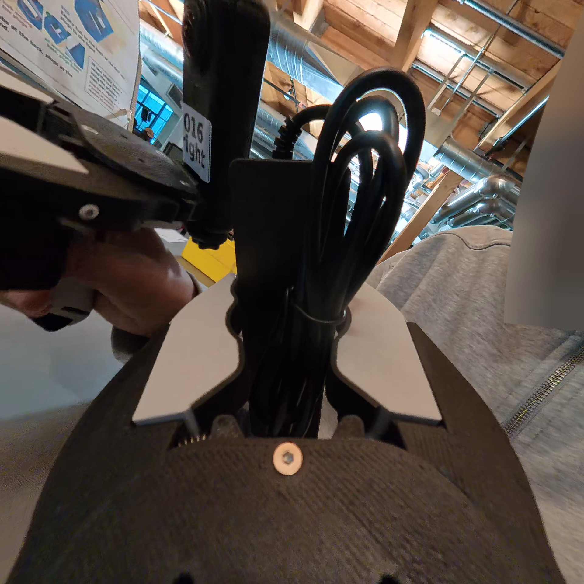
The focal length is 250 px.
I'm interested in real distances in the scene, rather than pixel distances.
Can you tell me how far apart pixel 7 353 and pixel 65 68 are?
437 millimetres

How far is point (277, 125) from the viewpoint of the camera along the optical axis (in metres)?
4.89

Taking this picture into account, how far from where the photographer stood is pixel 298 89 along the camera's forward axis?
433.2cm

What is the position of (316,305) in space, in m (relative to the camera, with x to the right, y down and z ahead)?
(0.009, 0.005, 0.087)

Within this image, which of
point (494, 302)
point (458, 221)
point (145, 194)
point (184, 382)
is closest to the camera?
point (184, 382)

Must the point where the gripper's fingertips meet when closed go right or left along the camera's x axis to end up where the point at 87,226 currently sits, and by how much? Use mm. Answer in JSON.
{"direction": "left", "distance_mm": 71}

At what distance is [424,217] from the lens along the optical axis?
2.90 m

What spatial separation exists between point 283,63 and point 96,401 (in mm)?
3675

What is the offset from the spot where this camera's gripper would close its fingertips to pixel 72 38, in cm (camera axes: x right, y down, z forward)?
(-32.0, -36.2, 21.4)

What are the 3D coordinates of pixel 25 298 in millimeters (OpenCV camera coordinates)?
(-123, 3, 113)

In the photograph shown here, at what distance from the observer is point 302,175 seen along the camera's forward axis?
88 mm

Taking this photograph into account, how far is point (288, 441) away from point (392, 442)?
0.03 m

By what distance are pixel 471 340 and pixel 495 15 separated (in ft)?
8.01

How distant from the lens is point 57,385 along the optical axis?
0.546 ft

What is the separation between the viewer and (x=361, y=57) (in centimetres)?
295.4

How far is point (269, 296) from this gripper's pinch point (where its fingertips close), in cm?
3.7

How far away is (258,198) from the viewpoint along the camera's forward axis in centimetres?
9.4

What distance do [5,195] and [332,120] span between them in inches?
3.76

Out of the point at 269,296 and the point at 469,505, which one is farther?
the point at 269,296

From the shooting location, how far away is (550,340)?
21.0 cm

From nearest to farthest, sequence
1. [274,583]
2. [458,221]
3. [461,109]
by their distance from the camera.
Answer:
[274,583] < [461,109] < [458,221]

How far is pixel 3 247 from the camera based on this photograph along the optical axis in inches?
3.28

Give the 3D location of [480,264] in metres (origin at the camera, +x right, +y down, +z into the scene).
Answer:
(0.217, -0.032, 0.282)

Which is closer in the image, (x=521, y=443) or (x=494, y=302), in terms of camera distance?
(x=521, y=443)

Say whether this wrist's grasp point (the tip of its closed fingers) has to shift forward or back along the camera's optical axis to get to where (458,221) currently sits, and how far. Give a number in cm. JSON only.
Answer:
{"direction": "forward", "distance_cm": 277.0}

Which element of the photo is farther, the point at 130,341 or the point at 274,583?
the point at 130,341

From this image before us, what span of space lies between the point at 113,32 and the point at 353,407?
670 millimetres
